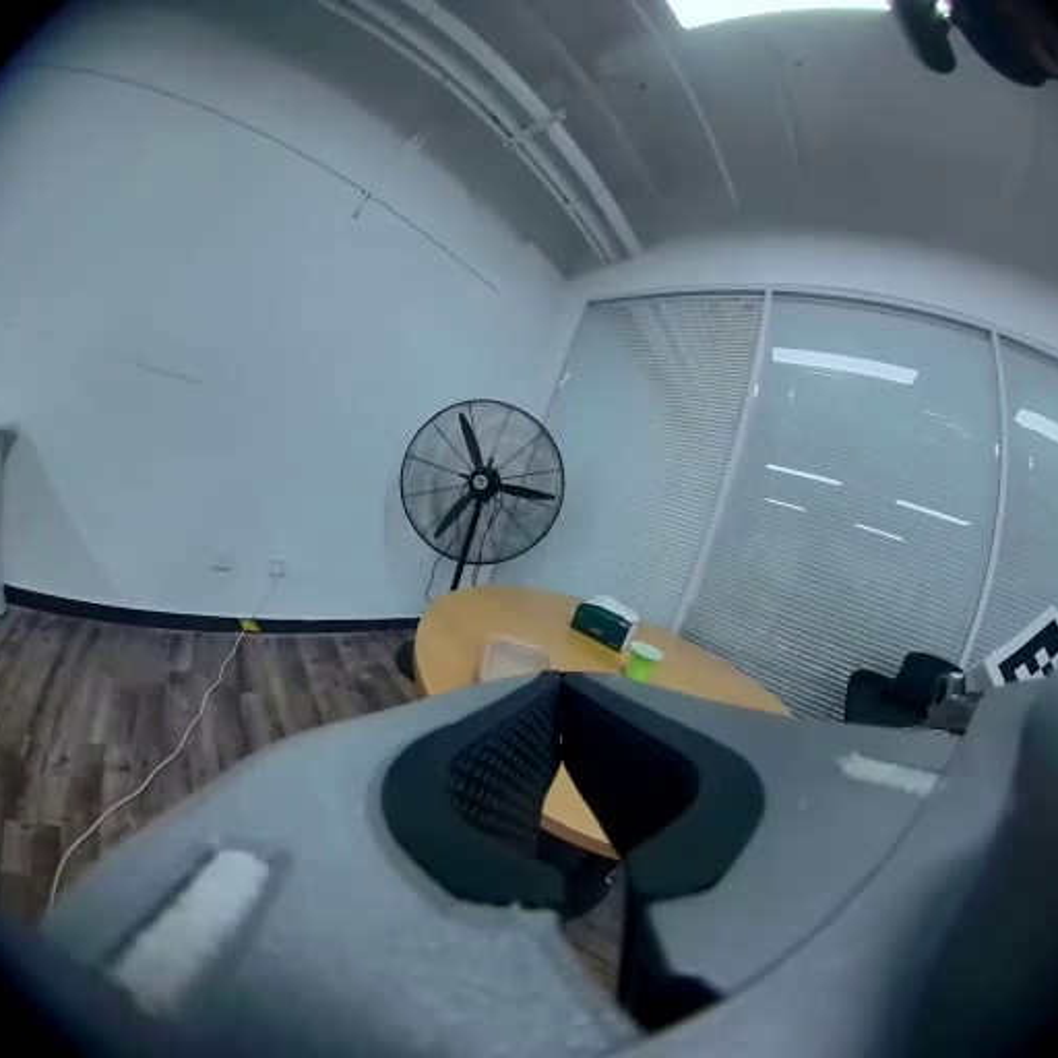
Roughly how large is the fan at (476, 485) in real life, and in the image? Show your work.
True span ≈ 75.5 cm
Edges: (412, 524), (552, 440)
Apparent span = √((552 - 412)² + (524 - 440)²) = 163 px
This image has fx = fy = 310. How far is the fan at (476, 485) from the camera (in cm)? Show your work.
Distance = focal length · true span / apparent span = 310 · 75.5 / 163 = 143.6 cm
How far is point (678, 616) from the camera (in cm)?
118.9
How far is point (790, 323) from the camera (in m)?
1.05
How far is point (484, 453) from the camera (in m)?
1.41
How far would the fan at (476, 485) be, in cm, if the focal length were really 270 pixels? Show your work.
Distance = focal length · true span / apparent span = 270 · 75.5 / 163 = 125.1 cm
